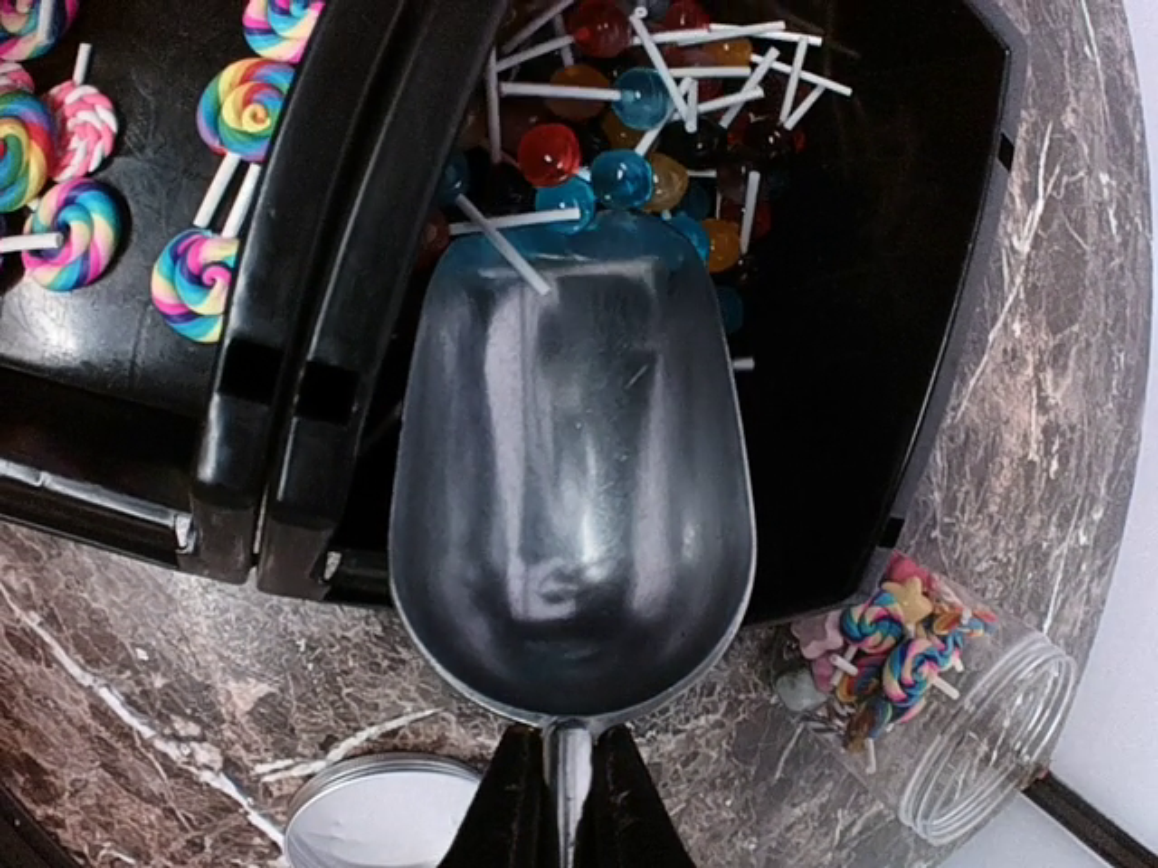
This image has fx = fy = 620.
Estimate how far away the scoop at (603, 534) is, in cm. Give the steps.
Actual span ≈ 5.8 cm
Endpoints: (392, 570), (752, 510)
Apparent span = √((752 − 392)² + (570 − 510)²) = 365 px
Depth = focal length × actual span ÷ apparent span = 620 × 5.8 ÷ 365 = 9.9 cm
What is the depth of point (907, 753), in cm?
16.9
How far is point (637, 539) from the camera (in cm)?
10.4
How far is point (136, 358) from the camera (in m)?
0.123
